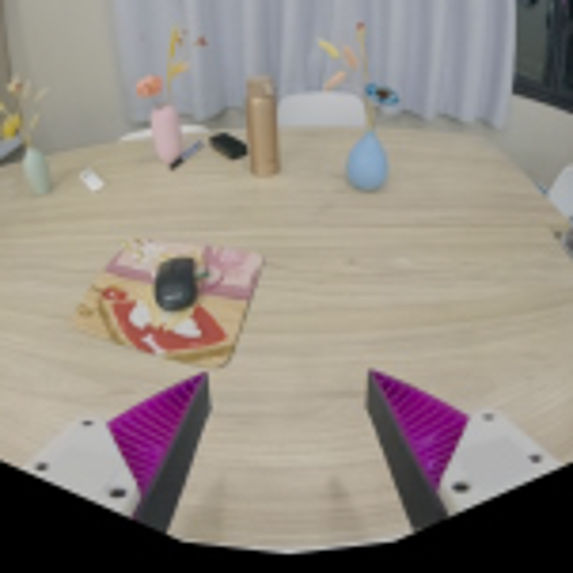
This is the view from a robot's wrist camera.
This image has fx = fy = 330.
closer: pixel (229, 39) or pixel (411, 483):
pixel (411, 483)
pixel (55, 388) depth (from camera) (centimetres):
34.4
pixel (28, 176) distance to camera (centimetres):
62.4
